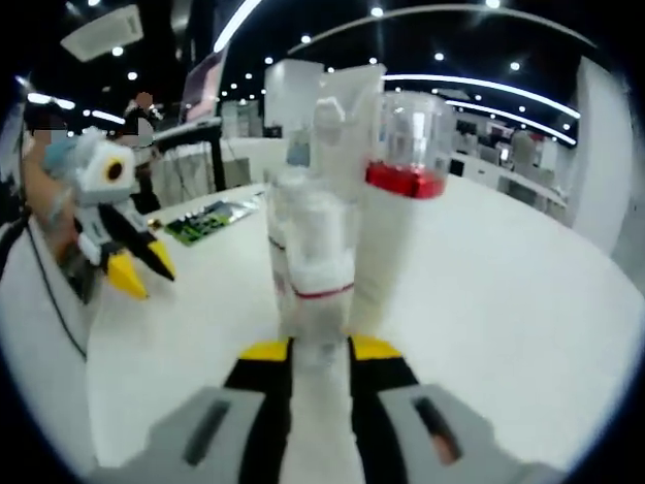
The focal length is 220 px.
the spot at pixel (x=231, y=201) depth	0.423 meters
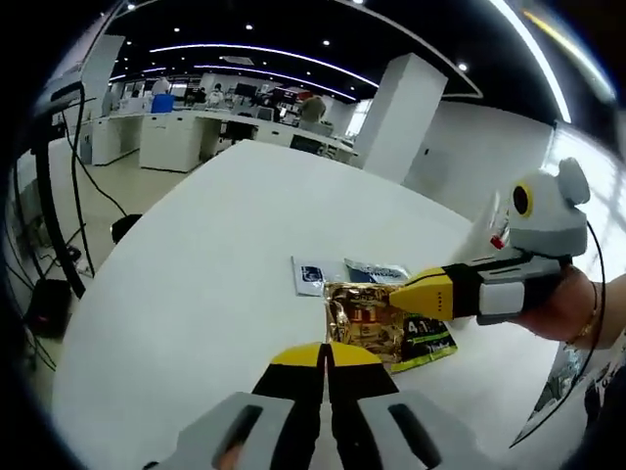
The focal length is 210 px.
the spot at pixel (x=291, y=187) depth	0.443 meters
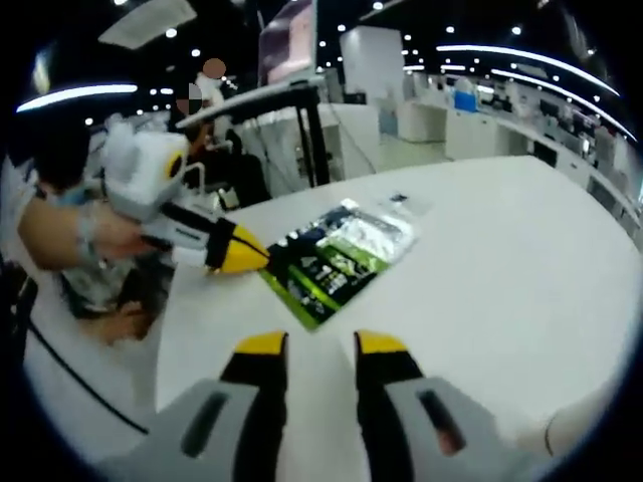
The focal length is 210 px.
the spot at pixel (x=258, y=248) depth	0.211 meters
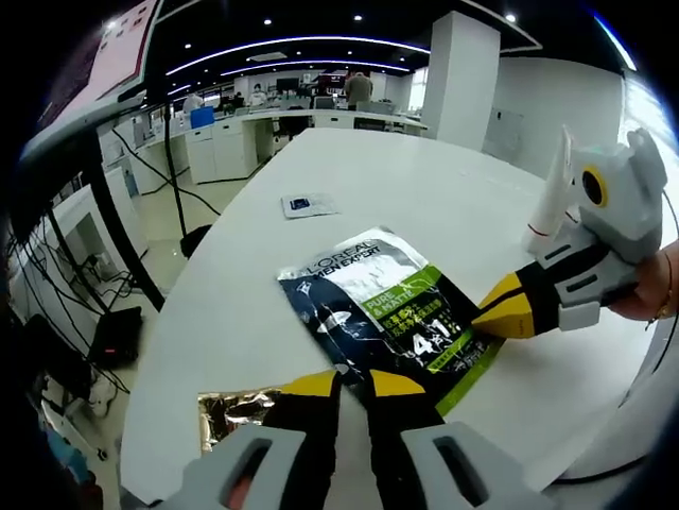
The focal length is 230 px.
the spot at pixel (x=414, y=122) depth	2.071 meters
